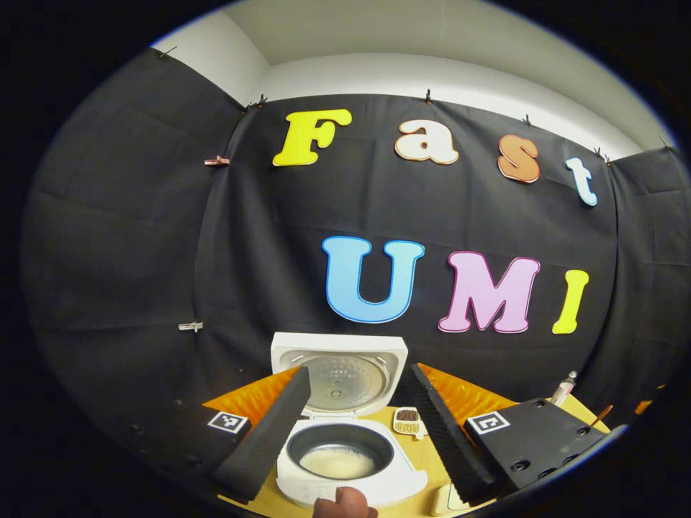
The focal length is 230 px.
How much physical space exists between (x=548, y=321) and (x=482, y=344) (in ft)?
0.970

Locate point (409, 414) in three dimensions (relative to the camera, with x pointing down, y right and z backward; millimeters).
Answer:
(577, 201, -566)

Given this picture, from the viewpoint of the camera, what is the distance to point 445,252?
0.692m

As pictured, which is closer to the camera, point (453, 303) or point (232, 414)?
point (232, 414)

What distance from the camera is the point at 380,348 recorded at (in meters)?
0.338

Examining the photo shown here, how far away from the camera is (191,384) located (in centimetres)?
65.0

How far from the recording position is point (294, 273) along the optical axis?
76.5 centimetres

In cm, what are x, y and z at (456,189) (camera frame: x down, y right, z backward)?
(-27.5, 38.0, -69.5)

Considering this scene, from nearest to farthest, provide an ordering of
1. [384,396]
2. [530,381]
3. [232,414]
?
[232,414] < [384,396] < [530,381]

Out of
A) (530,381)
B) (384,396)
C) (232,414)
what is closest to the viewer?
(232,414)

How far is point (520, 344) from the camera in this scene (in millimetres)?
575

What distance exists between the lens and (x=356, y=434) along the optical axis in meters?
0.353

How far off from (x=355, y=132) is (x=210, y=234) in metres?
0.710

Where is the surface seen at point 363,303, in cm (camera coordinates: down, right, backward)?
(16.2, 5.8, -71.7)

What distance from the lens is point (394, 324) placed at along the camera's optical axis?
0.698 meters

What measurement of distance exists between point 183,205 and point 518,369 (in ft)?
4.616

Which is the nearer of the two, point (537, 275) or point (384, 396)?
point (384, 396)

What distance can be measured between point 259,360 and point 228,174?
2.795 ft

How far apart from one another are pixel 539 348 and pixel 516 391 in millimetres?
212

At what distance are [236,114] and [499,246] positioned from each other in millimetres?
1299

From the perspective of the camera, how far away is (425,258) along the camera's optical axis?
2.293ft

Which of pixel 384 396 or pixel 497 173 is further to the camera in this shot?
pixel 497 173

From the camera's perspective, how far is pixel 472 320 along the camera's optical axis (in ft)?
2.151
